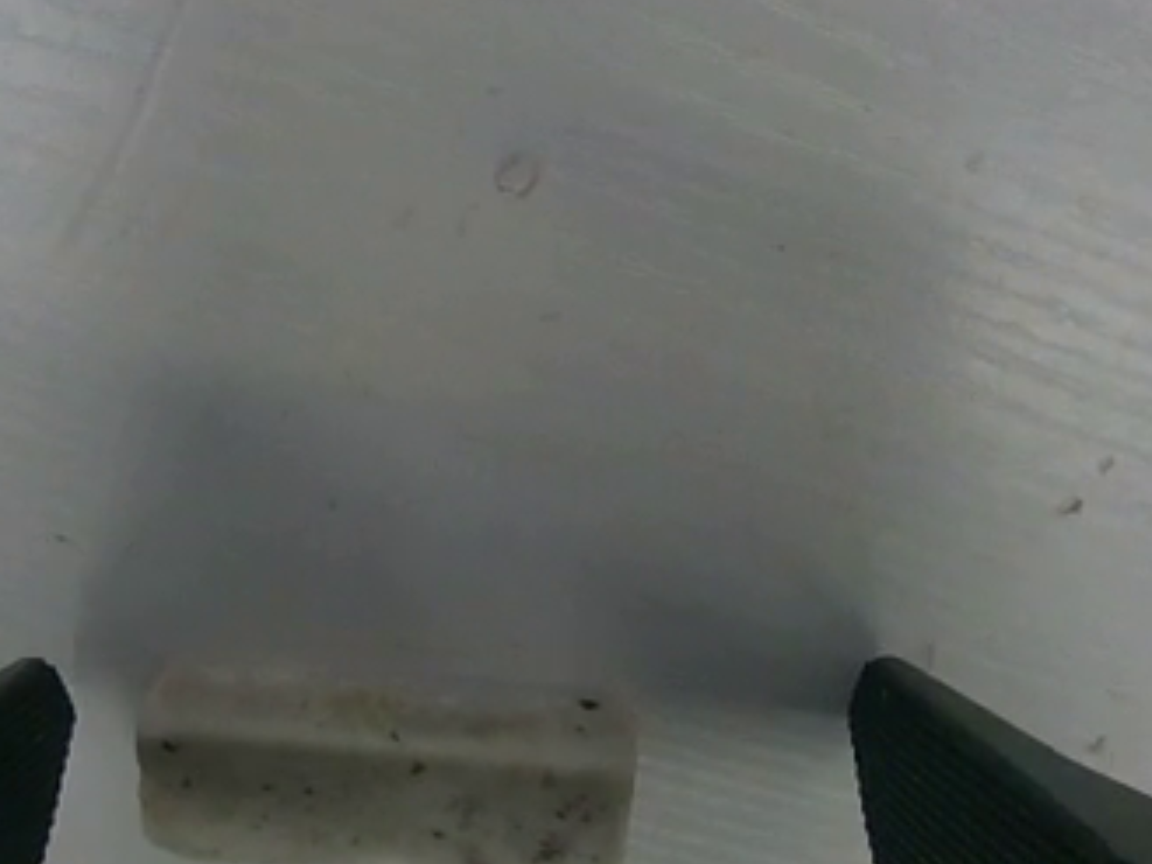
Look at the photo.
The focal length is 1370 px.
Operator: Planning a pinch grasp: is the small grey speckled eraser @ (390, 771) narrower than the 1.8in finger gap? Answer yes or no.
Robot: Yes
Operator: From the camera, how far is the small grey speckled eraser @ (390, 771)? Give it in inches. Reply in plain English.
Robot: Relative to the camera, the small grey speckled eraser @ (390, 771) sits at a depth of 5.8in.
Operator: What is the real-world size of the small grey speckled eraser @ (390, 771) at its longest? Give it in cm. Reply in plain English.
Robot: Along its longest axis, the small grey speckled eraser @ (390, 771) measures 5.4cm.
